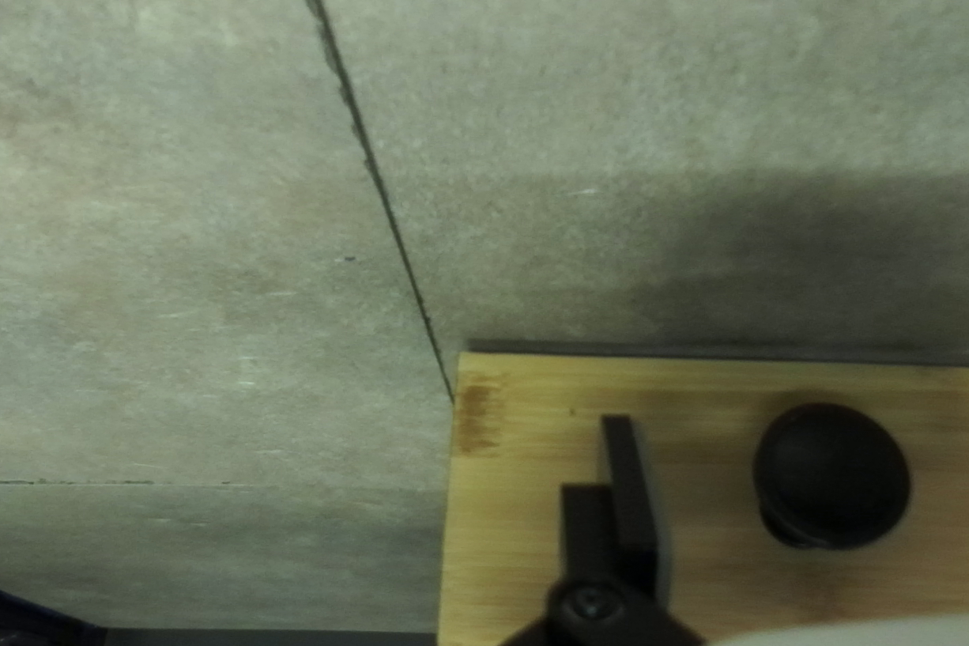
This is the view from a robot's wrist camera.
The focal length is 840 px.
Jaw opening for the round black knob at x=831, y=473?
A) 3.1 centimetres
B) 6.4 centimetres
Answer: A
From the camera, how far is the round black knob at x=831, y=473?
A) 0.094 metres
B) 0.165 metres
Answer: B
